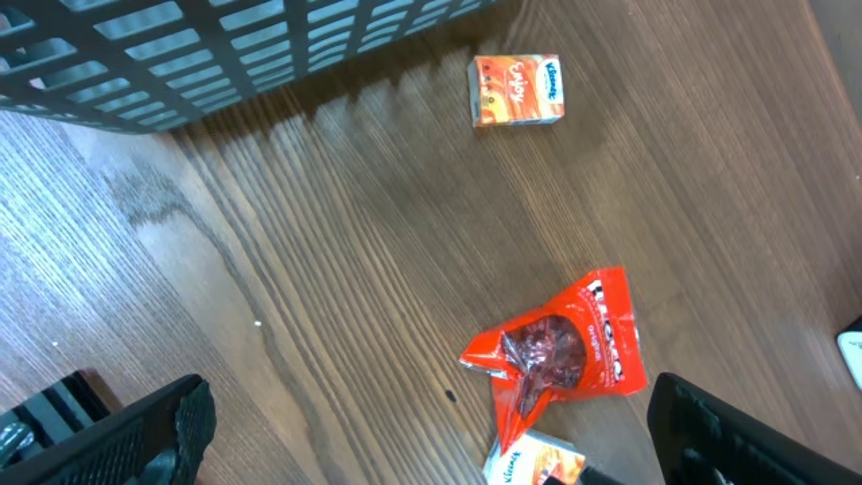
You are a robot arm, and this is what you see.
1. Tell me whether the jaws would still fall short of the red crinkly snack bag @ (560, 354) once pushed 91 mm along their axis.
yes
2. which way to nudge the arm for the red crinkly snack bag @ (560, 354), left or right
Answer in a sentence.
To reach the red crinkly snack bag @ (560, 354), the hand has to go right.
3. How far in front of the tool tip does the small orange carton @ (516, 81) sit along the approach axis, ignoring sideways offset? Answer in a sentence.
Looking down the gripper's axis, the fingertips are behind the small orange carton @ (516, 81) by 0.301 m.
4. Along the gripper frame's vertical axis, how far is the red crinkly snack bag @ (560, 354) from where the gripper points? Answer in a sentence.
The up/down move of the end effector in its own frame that lines it up with the red crinkly snack bag @ (560, 354) is 0.157 m down.
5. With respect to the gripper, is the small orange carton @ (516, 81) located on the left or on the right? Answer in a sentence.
Relative to the end effector, the small orange carton @ (516, 81) falls on the right.
